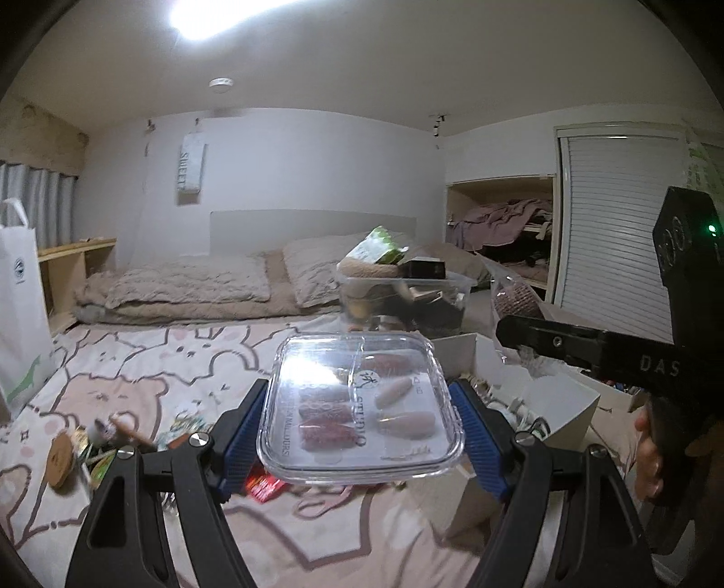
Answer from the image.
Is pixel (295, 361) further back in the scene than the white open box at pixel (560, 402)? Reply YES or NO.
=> NO
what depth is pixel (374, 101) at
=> 111.0cm
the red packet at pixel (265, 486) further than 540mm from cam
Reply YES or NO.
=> NO
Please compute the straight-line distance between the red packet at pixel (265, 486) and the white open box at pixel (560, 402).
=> 44.4cm
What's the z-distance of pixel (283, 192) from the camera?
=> 128.9cm
